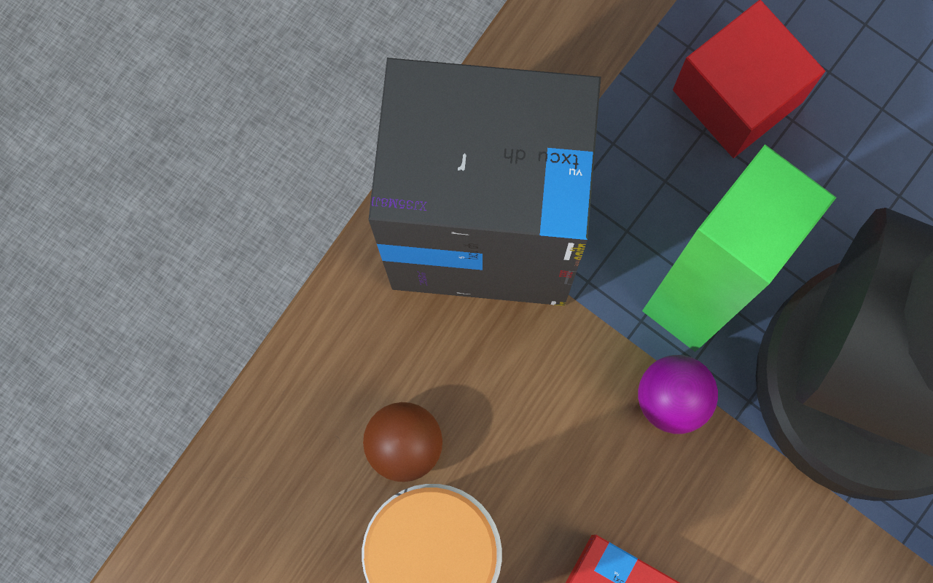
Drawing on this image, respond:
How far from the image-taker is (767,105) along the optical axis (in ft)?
2.204

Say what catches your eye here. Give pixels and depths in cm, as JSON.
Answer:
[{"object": "box", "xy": [483, 179], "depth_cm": 55.8}, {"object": "ball", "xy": [678, 394], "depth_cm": 65.5}]

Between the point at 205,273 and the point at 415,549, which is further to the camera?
the point at 205,273

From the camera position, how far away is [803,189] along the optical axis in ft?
1.721

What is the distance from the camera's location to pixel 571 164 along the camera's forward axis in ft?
1.832

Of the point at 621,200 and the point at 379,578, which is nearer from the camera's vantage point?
the point at 379,578

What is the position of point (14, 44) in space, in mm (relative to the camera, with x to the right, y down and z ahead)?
(-540, -295, 1596)

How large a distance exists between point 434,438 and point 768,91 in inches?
9.51

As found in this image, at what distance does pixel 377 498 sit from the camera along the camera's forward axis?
686 mm

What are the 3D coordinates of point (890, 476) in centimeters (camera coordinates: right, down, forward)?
(20.6, 9.0, 65.1)

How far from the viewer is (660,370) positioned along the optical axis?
2.176ft

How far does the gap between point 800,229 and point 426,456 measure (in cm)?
22.8

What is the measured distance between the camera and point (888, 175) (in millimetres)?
716

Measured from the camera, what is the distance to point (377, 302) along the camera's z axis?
706 mm

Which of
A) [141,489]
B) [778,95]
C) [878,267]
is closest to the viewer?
[878,267]

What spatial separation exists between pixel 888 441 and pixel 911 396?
0.348 feet

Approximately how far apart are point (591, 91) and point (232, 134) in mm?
1065

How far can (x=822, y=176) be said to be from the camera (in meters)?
0.716
